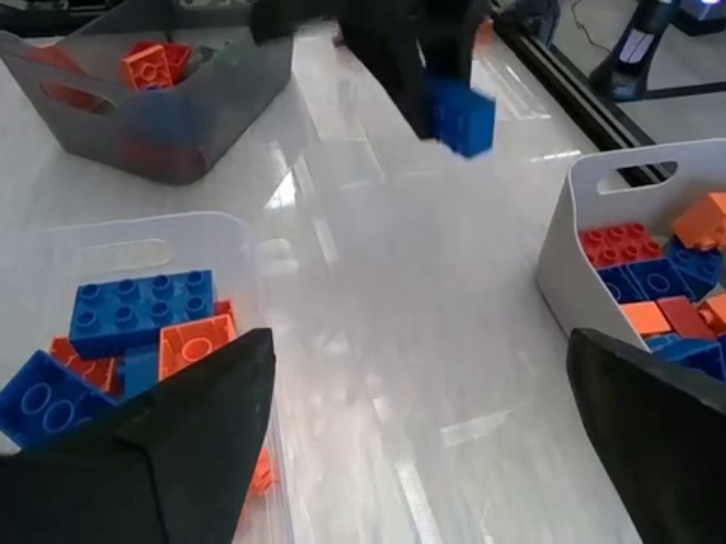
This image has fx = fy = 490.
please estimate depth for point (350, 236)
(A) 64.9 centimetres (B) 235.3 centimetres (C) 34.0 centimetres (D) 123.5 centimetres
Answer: C
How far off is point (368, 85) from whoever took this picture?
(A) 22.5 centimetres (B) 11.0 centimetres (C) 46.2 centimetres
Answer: C
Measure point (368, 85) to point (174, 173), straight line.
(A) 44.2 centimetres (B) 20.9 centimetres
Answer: B
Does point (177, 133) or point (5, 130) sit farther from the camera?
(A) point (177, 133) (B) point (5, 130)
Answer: B
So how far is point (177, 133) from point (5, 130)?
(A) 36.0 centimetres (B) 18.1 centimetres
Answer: B
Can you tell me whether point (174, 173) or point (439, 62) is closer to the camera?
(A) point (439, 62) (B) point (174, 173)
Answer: A
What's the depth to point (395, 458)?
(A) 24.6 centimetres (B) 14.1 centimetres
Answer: A
